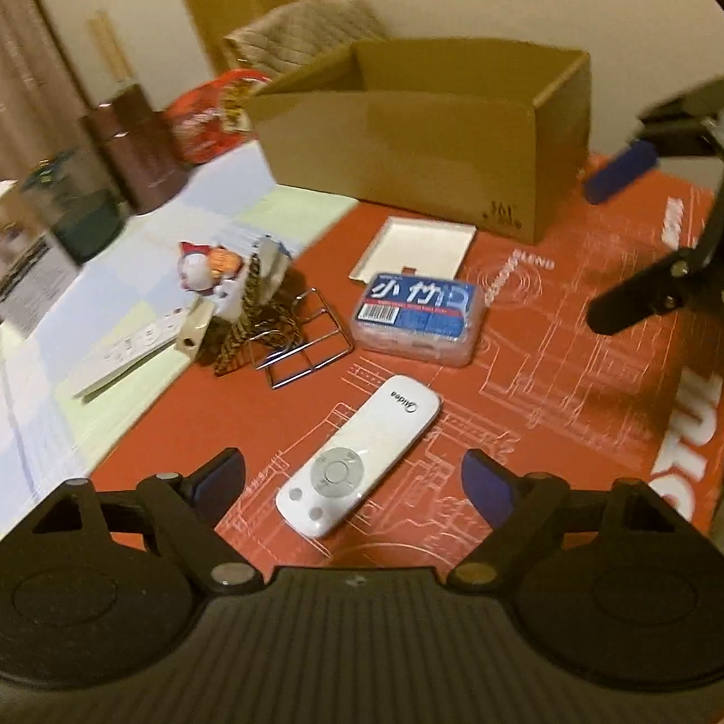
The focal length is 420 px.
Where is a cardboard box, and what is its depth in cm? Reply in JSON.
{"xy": [457, 129], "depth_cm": 28.2}
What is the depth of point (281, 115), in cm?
38.5
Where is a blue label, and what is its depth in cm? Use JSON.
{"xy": [426, 305], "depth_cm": 27.6}
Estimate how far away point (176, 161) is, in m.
0.559
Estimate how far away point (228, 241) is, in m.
0.446
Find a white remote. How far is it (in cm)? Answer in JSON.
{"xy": [349, 466], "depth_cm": 23.7}
